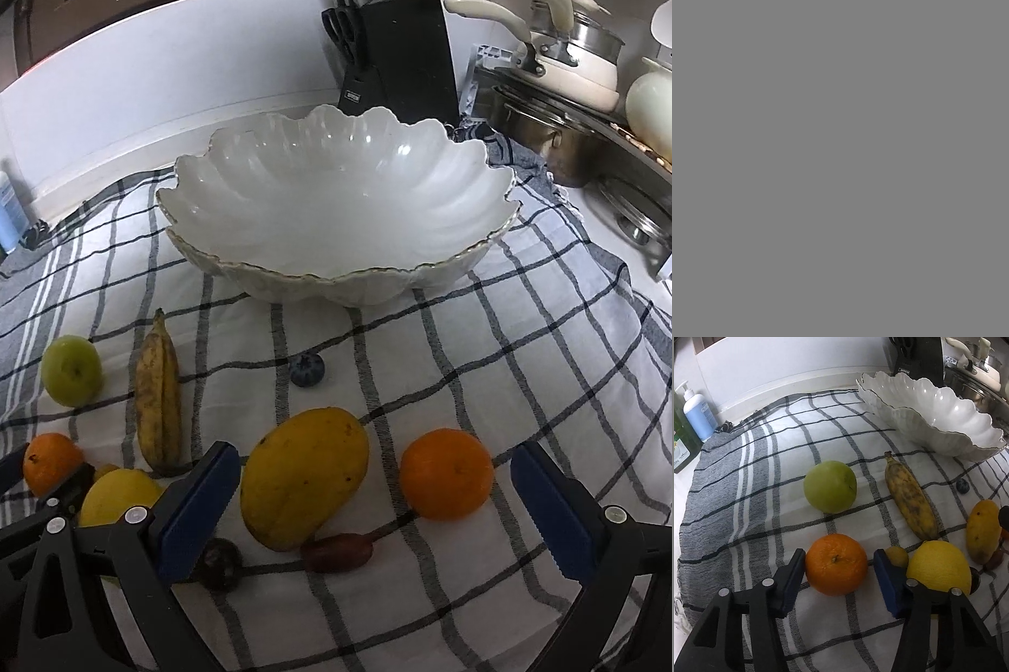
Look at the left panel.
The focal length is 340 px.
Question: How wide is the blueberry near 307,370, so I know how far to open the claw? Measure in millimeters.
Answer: 22 mm

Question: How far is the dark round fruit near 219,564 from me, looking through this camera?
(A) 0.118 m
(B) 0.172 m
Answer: (A)

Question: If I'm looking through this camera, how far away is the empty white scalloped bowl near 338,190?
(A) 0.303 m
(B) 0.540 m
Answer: (A)

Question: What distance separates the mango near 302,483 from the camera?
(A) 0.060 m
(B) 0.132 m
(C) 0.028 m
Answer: (B)

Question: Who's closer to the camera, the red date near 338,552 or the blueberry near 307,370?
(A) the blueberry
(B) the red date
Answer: (B)

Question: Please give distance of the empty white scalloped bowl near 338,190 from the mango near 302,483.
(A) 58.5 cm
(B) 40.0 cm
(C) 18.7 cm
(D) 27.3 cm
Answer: (D)

